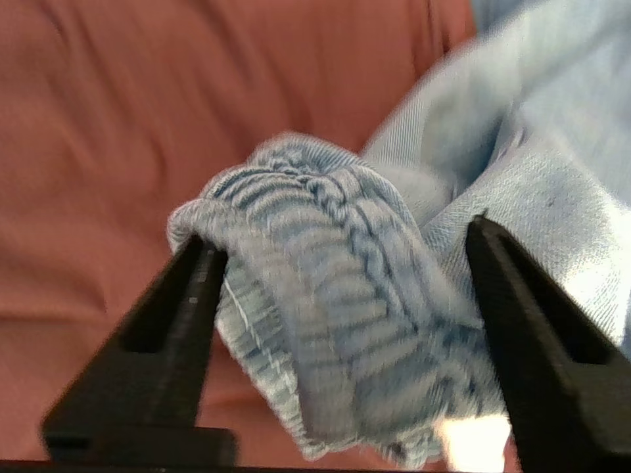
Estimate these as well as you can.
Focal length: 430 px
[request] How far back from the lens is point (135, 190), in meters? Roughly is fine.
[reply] 0.17 m
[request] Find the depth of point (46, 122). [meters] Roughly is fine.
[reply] 0.16 m
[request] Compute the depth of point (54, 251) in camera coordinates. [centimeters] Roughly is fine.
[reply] 16 cm
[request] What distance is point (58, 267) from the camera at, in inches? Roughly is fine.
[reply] 6 in
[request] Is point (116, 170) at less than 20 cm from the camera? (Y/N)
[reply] Y
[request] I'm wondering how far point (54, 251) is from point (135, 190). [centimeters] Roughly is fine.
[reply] 4 cm
